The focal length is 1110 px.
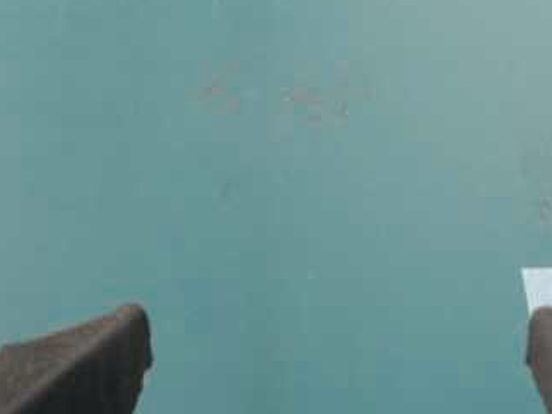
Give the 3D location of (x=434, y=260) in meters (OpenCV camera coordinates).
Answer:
(0.047, 0.016, 0.323)

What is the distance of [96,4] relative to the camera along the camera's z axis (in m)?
0.386

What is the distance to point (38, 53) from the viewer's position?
0.368 metres

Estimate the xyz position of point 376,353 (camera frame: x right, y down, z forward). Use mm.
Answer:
(27, 40, 300)

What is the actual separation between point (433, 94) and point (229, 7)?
0.078 metres

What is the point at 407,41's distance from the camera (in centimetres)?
38.6

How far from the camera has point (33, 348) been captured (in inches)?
5.07

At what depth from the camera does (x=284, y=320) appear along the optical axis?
305 millimetres

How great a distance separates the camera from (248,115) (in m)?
0.357

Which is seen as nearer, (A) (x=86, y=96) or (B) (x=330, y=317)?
(B) (x=330, y=317)

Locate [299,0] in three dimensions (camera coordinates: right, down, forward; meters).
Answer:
(0.009, -0.072, 0.396)

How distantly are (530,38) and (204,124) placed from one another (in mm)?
123

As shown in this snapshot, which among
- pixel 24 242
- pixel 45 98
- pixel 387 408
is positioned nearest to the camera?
pixel 387 408

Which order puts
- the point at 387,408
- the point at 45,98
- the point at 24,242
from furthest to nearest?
the point at 45,98, the point at 24,242, the point at 387,408

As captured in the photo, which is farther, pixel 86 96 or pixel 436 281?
pixel 86 96

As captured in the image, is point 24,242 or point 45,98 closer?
point 24,242

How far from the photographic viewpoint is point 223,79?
1.203 feet

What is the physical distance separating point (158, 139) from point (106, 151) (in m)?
0.016

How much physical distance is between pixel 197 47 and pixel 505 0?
114 mm

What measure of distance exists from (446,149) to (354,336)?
81mm

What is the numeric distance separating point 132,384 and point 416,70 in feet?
0.816

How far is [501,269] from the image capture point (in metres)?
0.323

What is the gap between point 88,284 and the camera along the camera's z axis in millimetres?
308
